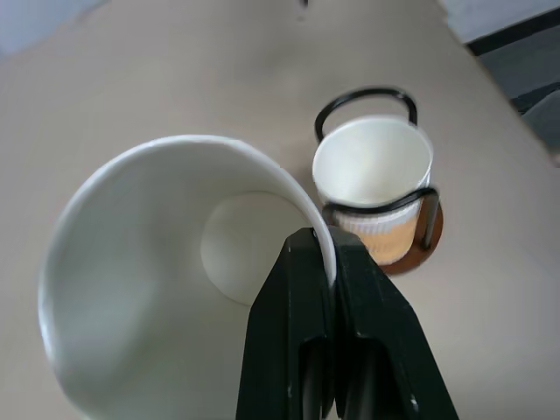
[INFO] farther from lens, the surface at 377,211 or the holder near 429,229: the holder near 429,229
